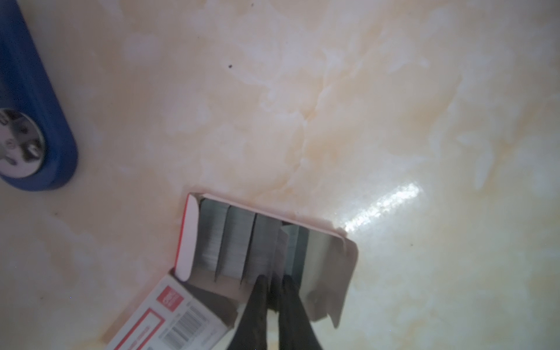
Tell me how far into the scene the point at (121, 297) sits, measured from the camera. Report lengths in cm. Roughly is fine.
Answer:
around 11 centimeters
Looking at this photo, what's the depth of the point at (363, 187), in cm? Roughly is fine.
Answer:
around 9 centimeters
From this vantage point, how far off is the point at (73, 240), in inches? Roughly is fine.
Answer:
around 4 inches
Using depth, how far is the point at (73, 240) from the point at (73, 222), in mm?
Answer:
around 9 millimeters
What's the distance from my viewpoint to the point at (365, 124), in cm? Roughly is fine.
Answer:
around 9 centimeters
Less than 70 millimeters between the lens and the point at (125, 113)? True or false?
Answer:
false
